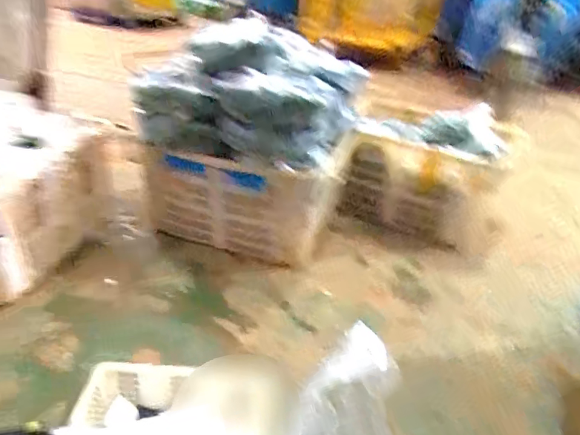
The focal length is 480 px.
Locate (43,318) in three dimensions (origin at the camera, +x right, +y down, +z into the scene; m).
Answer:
(-0.672, 0.275, 1.273)

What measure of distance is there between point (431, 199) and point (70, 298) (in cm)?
123.0

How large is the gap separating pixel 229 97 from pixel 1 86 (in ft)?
2.27

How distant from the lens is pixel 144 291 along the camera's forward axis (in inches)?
54.98

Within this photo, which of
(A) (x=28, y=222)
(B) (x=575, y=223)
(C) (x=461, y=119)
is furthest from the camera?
(B) (x=575, y=223)

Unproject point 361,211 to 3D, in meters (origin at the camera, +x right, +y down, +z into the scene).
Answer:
(0.261, -0.020, 1.804)

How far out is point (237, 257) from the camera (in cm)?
164.5

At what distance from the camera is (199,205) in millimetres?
1574

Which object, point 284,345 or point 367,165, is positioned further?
point 367,165

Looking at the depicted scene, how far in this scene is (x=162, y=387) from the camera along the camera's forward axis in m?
0.96

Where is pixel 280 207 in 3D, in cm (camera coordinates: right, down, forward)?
(-3.0, -3.1, 151.8)

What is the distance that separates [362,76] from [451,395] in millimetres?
1088

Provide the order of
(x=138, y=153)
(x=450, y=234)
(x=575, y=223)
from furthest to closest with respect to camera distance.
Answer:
(x=575, y=223), (x=450, y=234), (x=138, y=153)

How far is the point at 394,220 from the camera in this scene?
1776 millimetres

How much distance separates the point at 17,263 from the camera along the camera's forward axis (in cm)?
125.0

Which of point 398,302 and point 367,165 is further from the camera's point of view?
point 367,165

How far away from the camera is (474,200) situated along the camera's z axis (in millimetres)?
1705

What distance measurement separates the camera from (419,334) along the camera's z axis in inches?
60.23

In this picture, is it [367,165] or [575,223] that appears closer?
[367,165]

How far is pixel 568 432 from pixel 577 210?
1.33 meters

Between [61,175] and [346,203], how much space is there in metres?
0.98

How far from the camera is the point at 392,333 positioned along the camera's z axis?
4.975 feet

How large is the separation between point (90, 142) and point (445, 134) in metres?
1.34
